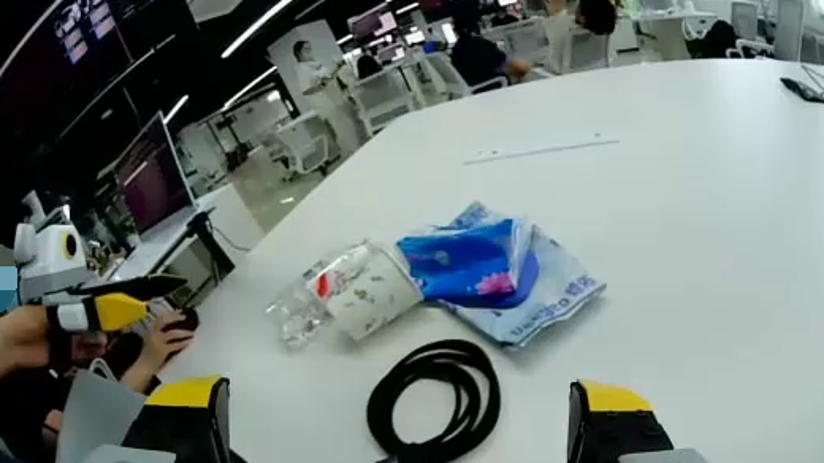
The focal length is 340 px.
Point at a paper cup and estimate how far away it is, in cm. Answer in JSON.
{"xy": [381, 294], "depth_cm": 31.4}
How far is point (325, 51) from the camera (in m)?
4.810
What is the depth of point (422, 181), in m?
0.627
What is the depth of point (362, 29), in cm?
326.0
